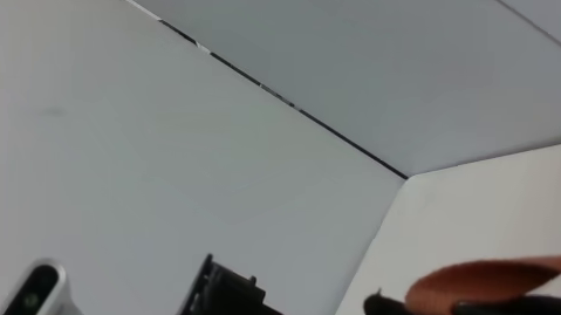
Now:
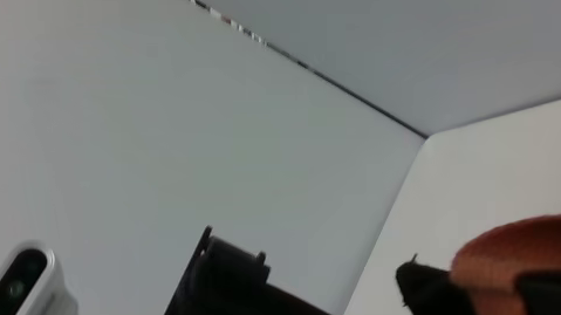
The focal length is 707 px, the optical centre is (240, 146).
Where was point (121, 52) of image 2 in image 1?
[126, 85]
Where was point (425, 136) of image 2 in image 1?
[406, 177]
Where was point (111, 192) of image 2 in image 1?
[110, 216]
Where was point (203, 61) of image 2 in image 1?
[202, 97]
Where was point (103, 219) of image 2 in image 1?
[101, 241]
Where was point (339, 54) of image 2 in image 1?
[328, 98]
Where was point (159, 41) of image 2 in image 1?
[162, 77]
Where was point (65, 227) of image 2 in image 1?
[64, 247]
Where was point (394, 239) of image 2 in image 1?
[372, 273]
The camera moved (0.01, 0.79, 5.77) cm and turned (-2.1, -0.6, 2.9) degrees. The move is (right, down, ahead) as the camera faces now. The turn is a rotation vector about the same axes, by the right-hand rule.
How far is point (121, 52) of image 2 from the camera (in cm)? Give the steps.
Same point in image 1: (126, 85)
Lens distortion: small
With the camera's turn undone = (126, 85) rotated by (2.1, 0.6, -2.9) degrees = (130, 65)
Parallax in y = 65 − 52 = 13 px
Pixels from centre = 65 − 146 = -81 px
Depth = (focal length × move down − pixels from centre × move ahead) / parallax = (707 × 0.79 − (-81) × 5.77) / 13 = (558.53 − (-467.37)) / 13 = 1025.9 / 13 = 78.9 cm
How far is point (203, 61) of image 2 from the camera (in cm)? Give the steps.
Same point in image 1: (202, 97)
Lens distortion: small
With the camera's turn undone = (202, 97) rotated by (2.1, 0.6, -2.9) degrees = (206, 73)
Parallax in y = 73 − 61 = 12 px
Pixels from centre = 73 − 146 = -73 px
Depth = (focal length × move down − pixels from centre × move ahead) / parallax = (707 × 0.79 − (-73) × 5.77) / 12 = (558.53 − (-421.21)) / 12 = 979.74 / 12 = 81.6 cm
